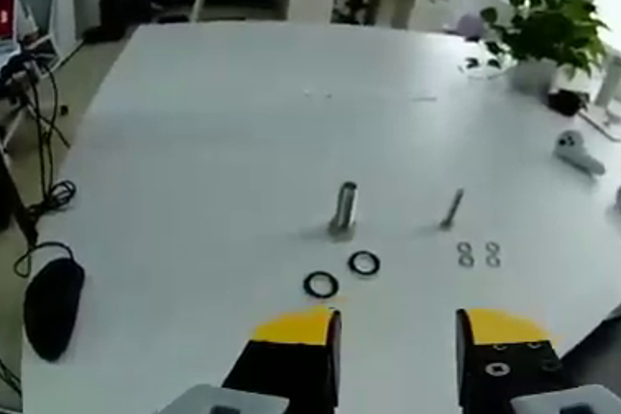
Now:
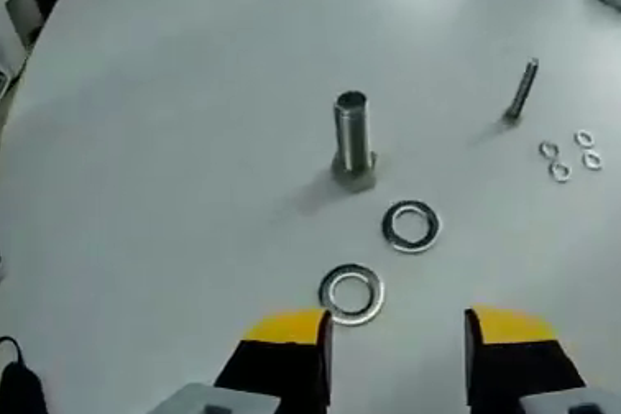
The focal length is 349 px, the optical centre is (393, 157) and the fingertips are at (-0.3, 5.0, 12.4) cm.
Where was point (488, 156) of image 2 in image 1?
[423, 242]
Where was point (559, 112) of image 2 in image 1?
[481, 227]
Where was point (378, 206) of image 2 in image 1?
[348, 250]
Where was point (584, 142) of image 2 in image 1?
[492, 248]
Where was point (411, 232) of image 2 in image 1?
[364, 267]
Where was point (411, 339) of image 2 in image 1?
[353, 329]
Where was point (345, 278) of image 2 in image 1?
[320, 278]
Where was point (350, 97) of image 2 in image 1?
[349, 185]
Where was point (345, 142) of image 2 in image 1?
[341, 209]
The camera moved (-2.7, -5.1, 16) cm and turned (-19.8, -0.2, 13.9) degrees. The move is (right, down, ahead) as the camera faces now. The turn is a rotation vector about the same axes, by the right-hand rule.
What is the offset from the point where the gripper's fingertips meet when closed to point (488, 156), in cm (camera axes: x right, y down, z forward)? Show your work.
In image 1: (423, 242)
Lens distortion: small
Corrected for the turn = (423, 242) rotated by (19.8, 0.2, -13.9) degrees = (428, 111)
Disparity in x = 428 - 488 = -60 px
Pixels from centre = 428 - 393 = 35 px
Depth = (focal length * move right - pixels from centre * move ahead) / disparity = (349 * (-2.7) - 35 * 16) / (-60) = (-942.3 - 560) / (-60) = -1502.3 / (-60) = 25.0 cm
Right of the camera ~ 7.0 cm
Down from the camera ~ -0.1 cm
From the fingertips = (right, down, depth) - fingertips = (7.0, -0.1, 25.0) - (-0.3, 5.0, 12.4) = (7.3, -5.1, 12.6) cm
Between the fingers? no
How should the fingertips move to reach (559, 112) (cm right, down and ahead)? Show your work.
In image 1: (481, 227)
Lens distortion: too large to triangulate
Depth ~ 28.0 cm
Right of the camera ~ 14.5 cm
Down from the camera ~ -4.0 cm
From the fingertips = (right, down, depth) - fingertips = (14.5, -4.0, 28.0) - (-0.3, 5.0, 12.4) = (14.8, -9.0, 15.6) cm
Between the fingers? no
